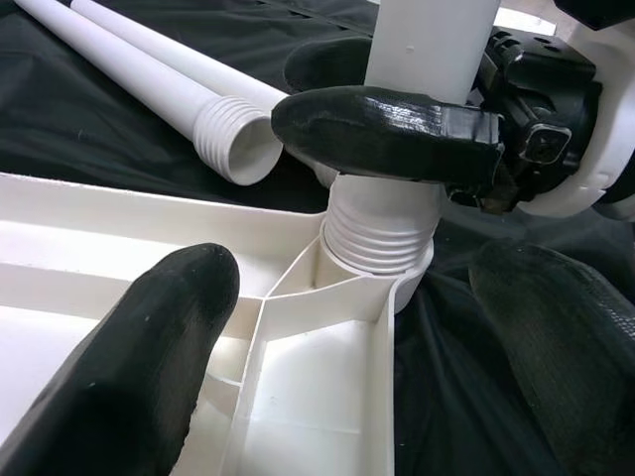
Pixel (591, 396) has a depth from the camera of 6 cm.
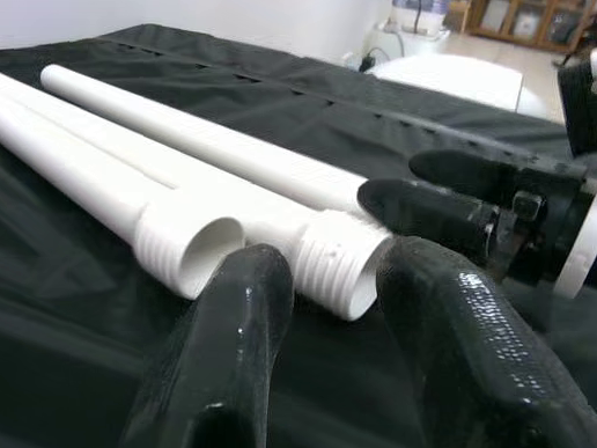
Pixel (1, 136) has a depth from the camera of 30 cm.
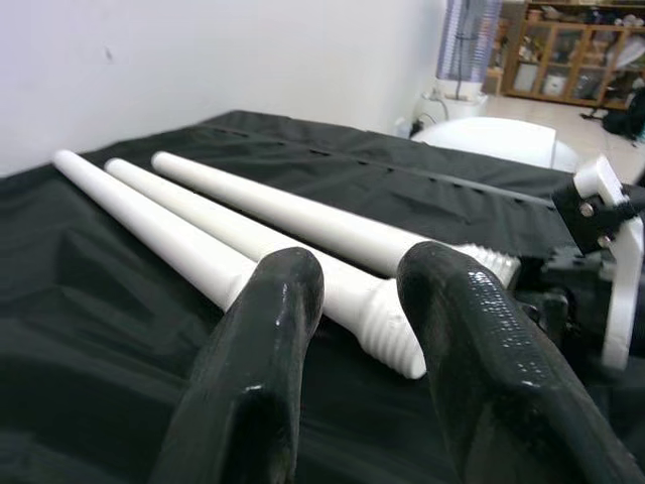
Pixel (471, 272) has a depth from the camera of 7 cm.
